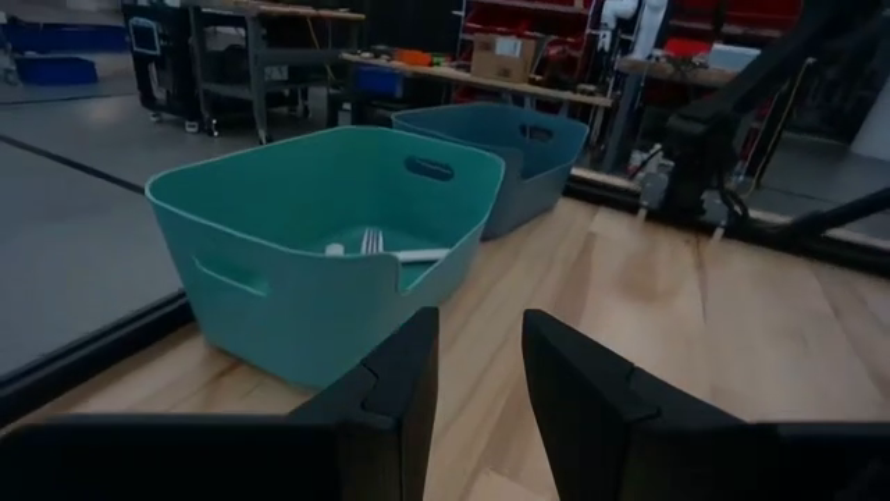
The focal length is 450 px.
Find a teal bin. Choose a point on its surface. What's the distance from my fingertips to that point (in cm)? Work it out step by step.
Where the fingertips would meet: at (489, 333), depth ≈ 11.0 cm
Teal bin: at (298, 308), depth ≈ 25.7 cm
Ahead = object depth - fingertip depth = 25.7 - 11.0 = 14.7 cm
Right of the fingertips ≈ -9.6 cm
Down from the fingertips ≈ 1.1 cm
Distance = √(ahead² + right² + down²) = √(14.7² + (-9.6)² + 1.1²) = 17.6 cm
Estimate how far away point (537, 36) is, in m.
2.700
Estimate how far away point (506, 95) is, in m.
2.858
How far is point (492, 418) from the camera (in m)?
0.306
